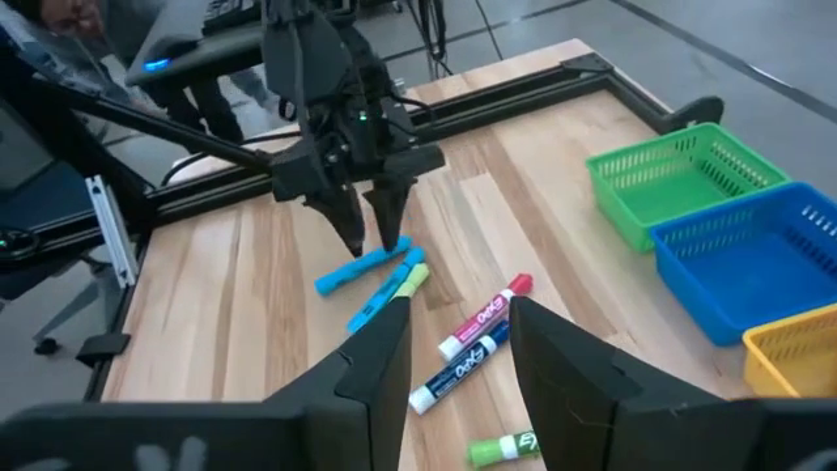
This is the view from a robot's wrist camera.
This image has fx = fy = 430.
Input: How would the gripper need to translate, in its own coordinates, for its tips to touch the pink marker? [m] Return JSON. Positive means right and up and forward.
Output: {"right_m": 0.038, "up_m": -0.166, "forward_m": 0.249}
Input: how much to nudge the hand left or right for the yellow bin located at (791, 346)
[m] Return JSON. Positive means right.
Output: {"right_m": 0.275}
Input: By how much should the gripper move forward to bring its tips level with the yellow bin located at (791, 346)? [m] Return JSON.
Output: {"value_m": 0.179}
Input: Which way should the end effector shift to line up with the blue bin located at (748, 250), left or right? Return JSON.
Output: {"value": "right"}
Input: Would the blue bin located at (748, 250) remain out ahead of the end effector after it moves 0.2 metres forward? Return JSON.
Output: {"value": true}
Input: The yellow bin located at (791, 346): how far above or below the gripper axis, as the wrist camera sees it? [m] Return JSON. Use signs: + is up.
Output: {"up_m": -0.136}
